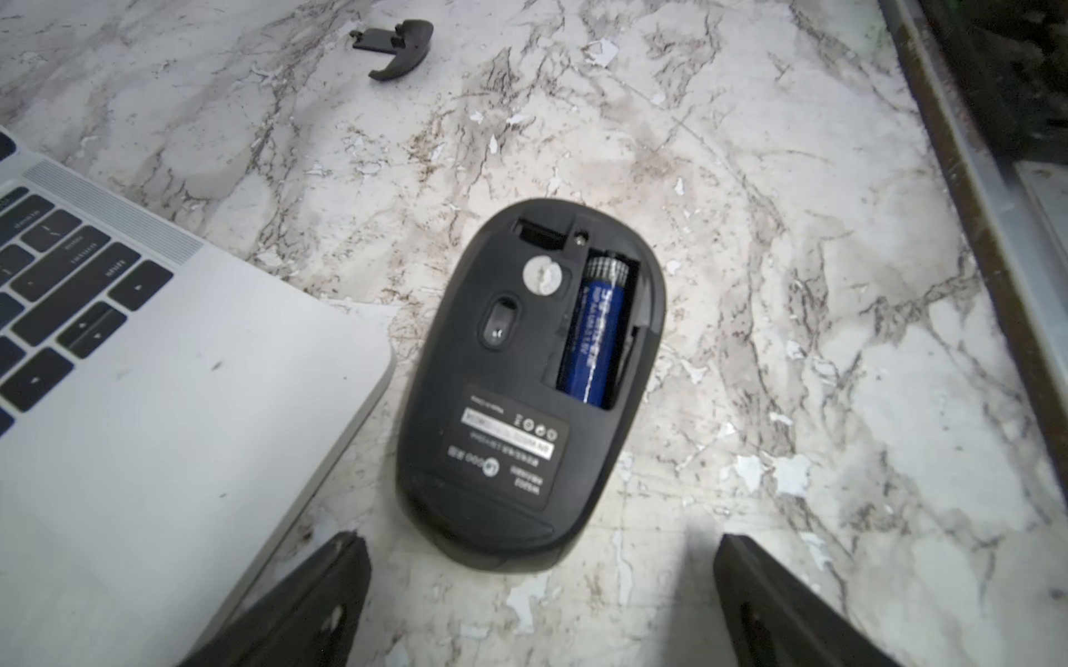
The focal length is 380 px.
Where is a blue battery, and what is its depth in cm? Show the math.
Position in the image: (602, 293)
Edge pixels: (580, 400), (612, 257)
Span in the image = √((612 - 580)² + (400 - 257)²) = 147 px
Physical span ≈ 4.3 cm
Distance from the camera = focal length × physical span / span in the image = 380 × 4.3 / 147 = 11.1 cm
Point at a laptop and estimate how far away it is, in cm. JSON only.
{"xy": [191, 387], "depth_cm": 11.8}
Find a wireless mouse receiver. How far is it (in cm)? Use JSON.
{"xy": [543, 339], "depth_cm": 10.6}
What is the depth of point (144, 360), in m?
0.123
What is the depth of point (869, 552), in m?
0.100
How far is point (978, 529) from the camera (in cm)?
10.2
